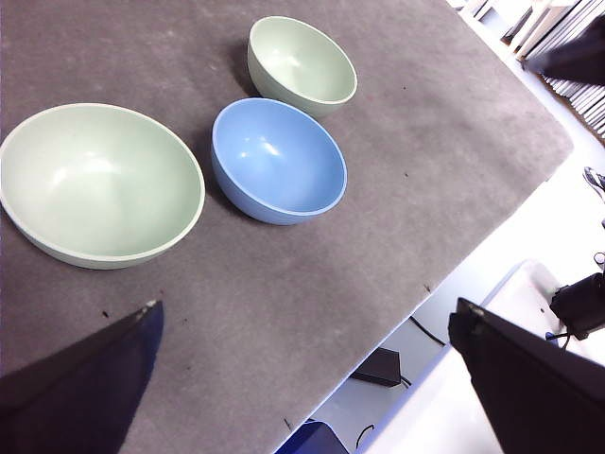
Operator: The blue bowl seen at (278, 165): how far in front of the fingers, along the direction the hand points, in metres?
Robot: 0.340 m
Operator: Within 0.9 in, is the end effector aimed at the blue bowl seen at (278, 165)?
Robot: Nope
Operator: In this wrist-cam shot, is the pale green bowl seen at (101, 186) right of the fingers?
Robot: Nope
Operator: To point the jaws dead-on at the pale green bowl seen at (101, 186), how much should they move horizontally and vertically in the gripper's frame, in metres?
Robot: Left: 0.173 m, down: 0.022 m
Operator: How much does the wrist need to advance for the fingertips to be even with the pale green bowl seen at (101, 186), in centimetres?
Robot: 23.3 cm
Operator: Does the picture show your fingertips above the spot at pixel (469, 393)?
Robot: Yep
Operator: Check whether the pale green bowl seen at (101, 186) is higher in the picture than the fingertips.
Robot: Yep
